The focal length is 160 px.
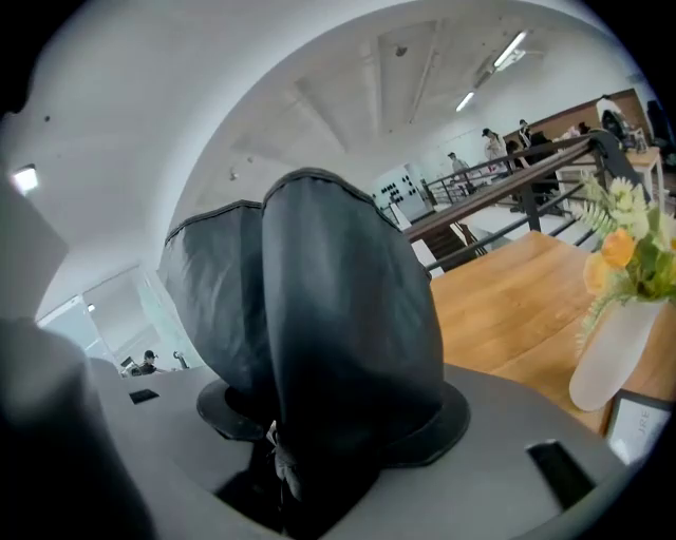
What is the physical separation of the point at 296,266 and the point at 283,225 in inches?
1.14

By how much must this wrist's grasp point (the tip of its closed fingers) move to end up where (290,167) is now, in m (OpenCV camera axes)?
(-1.433, -3.246, 4.259)

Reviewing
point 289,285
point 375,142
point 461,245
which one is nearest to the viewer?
point 289,285

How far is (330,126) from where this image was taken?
135.90 inches

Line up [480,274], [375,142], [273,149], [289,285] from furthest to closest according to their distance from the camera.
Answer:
1. [375,142]
2. [273,149]
3. [480,274]
4. [289,285]

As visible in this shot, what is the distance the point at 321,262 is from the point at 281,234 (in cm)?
3.2

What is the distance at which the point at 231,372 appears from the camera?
0.333 ft

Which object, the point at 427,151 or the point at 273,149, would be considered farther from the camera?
the point at 427,151

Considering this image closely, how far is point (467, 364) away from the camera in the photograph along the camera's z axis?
285 mm

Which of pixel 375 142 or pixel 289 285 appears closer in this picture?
pixel 289 285

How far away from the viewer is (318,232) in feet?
0.315

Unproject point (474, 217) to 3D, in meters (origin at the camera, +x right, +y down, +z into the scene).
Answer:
(3.372, -1.285, 3.123)

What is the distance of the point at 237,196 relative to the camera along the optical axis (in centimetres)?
379.1

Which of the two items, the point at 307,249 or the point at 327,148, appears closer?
the point at 307,249

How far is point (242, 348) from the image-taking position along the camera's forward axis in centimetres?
10.3

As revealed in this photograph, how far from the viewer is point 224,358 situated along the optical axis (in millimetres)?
102

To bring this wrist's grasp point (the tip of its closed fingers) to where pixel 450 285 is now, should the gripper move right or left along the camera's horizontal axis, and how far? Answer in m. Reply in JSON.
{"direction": "right", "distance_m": 0.458}

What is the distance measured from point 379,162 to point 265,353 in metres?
7.305

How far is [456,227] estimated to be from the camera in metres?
4.267

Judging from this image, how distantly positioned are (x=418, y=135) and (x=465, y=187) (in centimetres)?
340.1

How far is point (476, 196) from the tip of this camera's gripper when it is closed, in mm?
933

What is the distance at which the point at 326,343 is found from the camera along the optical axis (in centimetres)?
8.9

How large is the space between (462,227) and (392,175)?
4411 mm

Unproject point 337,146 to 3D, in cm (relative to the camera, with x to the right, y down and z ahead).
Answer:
(-0.1, -418.9, 461.4)

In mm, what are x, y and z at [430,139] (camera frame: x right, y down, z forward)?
(3632, -5106, 4708)

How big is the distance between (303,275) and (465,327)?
1.645 feet
